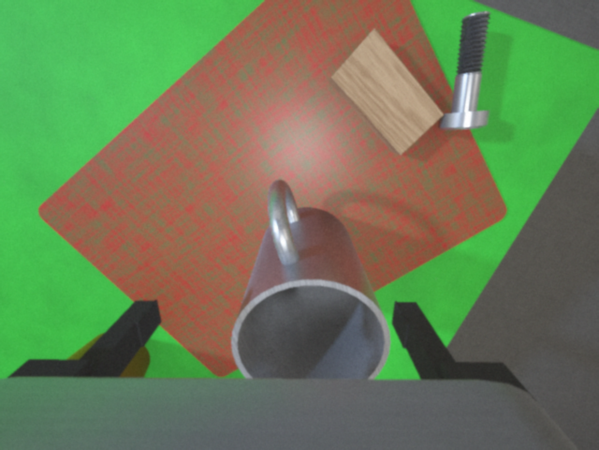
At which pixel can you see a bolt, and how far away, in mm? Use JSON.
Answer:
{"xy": [469, 76], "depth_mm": 174}

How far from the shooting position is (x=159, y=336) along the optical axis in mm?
281

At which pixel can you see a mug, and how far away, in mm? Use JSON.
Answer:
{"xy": [308, 313], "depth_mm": 218}

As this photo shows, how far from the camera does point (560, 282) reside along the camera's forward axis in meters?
1.093

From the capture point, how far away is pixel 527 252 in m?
1.047

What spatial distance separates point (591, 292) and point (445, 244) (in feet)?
4.612

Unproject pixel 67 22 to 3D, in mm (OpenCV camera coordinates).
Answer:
(-159, -139, 186)

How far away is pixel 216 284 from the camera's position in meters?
0.256

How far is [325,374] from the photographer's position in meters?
0.163

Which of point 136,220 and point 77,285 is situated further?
point 77,285

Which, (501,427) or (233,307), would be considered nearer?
(501,427)

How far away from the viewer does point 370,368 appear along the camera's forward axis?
0.478 feet

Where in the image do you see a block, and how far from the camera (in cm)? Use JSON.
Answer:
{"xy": [386, 94], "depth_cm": 17.9}

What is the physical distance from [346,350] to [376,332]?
0.032 m

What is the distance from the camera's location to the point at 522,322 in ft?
3.815

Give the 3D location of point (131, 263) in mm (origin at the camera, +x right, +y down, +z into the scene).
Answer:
(-154, 36, 248)

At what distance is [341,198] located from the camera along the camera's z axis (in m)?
0.226

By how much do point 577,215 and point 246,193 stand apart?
4.314 ft

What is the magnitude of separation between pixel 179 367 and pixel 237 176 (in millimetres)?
224

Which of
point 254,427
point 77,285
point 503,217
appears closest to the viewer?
point 254,427
